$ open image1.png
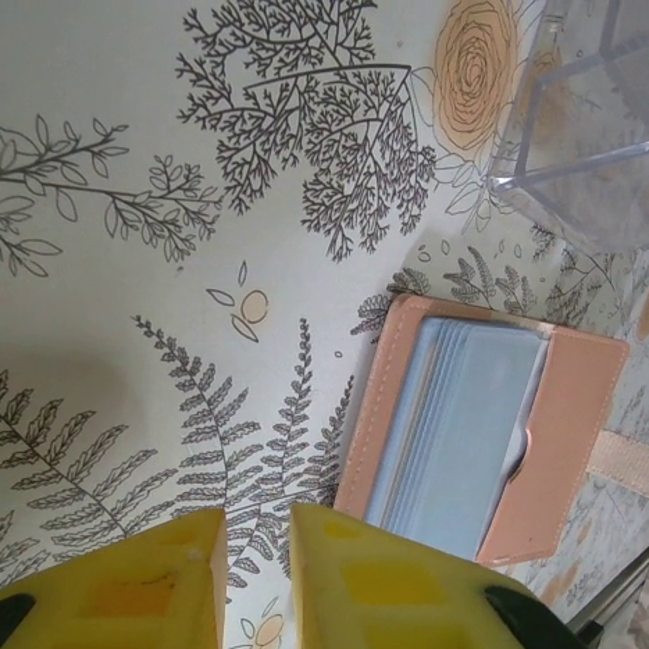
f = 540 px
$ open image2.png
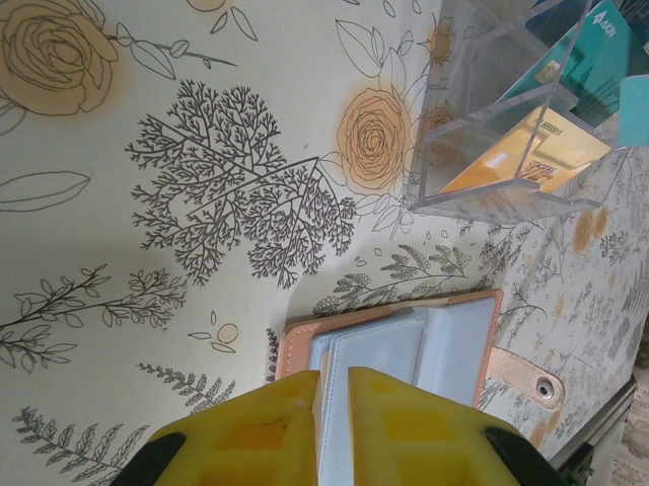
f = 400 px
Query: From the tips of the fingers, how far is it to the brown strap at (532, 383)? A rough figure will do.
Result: 0.19 m.
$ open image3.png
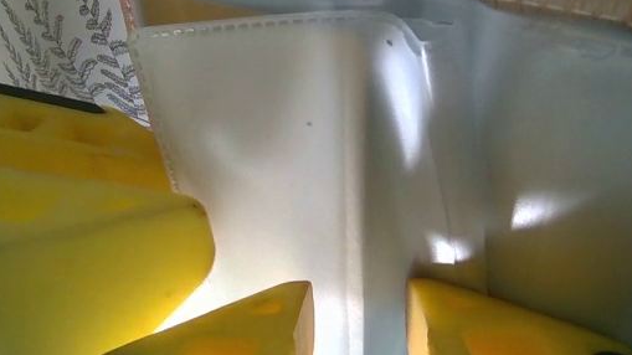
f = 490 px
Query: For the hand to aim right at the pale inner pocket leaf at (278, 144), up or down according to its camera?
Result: Up.
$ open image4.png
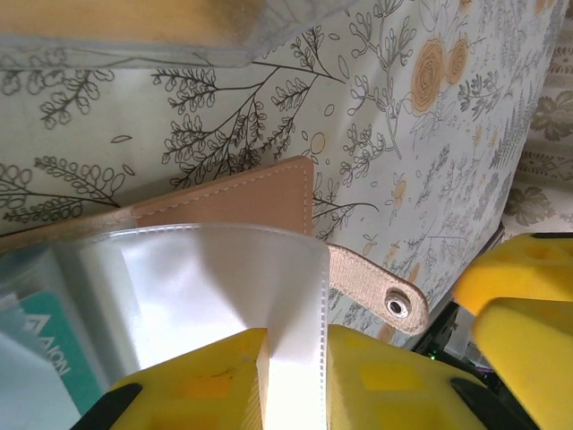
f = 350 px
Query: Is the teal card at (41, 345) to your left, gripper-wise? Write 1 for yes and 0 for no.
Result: 1
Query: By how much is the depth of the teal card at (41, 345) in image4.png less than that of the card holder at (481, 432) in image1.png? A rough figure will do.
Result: 0.10 m.
